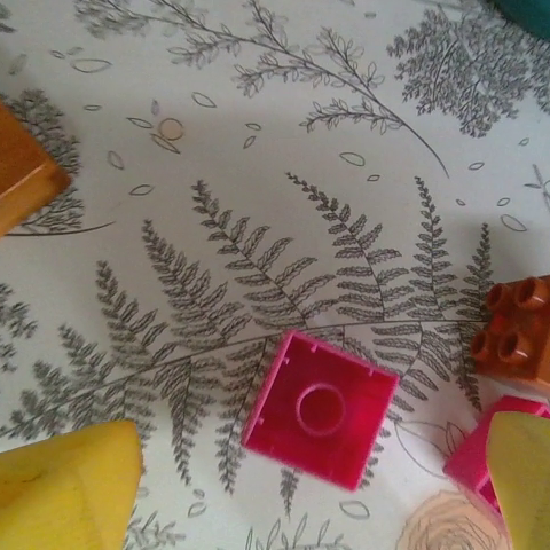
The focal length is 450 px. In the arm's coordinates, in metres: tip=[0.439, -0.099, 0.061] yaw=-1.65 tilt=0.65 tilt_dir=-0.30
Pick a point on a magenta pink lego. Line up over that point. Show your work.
Magenta pink lego: pixel (317, 415)
Where the gripper would land: (299, 424)
Gap right in the image ≈ 0.005 m
Gap up in the image ≈ 0.002 m
Image right, in the arm's axes = (cos(yaw), sin(yaw)) = (cos(-1.65), sin(-1.65)) = (-0.079, -0.997)
Image up, in the arm's axes = (-sin(yaw), cos(yaw)) = (0.997, -0.079)
Move = gap right · image right + gap up · image up = 0.005 · (-0.079, -0.997) + 0.002 · (0.997, -0.079) = (0.002, -0.005) m
New position = tip + move = (0.439, -0.099) + (0.002, -0.005) = (0.441, -0.104) m
Length of the move = √(0.002² + (-0.005)²) = 0.005 m
Lined up to begin with (within 0.02 m)? 0.005 < 0.02, so yes
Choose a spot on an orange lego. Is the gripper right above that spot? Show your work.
Orange lego: pixel (549, 338)
Where the gripper would land: (299, 424)
Gap right in the image ≈ 0.065 m
Gap up in the image ≈ 0.021 m
Image right, in the arm's axes = (cos(yaw), sin(yaw)) = (cos(-1.65), sin(-1.65)) = (-0.079, -0.997)
Image up, in the arm's axes = (-sin(yaw), cos(yaw)) = (0.997, -0.079)
Move = gap right · image right + gap up · image up = 0.065 · (-0.079, -0.997) + 0.021 · (0.997, -0.079) = (0.016, -0.066) m
New position = tip + move = (0.439, -0.099) + (0.016, -0.066) = (0.455, -0.165) m
Length of the move = √(0.016² + (-0.066)²) = 0.068 m
Lined up (within 0.02 m)? 0.068 ≥ 0.02, so no
